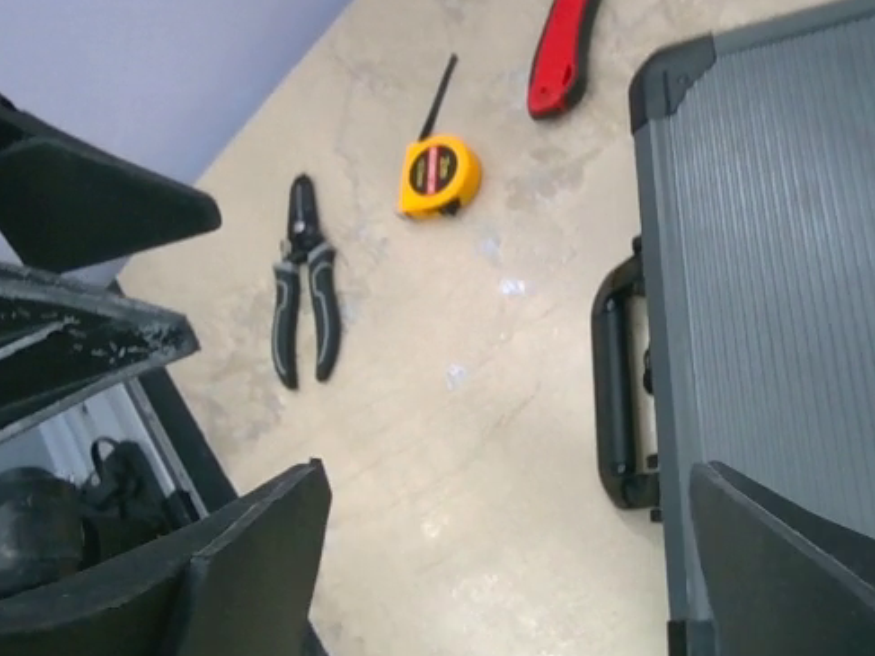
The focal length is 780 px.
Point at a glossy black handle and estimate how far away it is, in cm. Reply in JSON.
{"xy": [286, 275], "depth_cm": 59.9}
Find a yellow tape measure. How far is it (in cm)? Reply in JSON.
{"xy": [441, 175], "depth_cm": 55.3}
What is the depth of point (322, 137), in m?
0.65
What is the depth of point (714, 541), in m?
0.12
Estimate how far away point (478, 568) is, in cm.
46.7
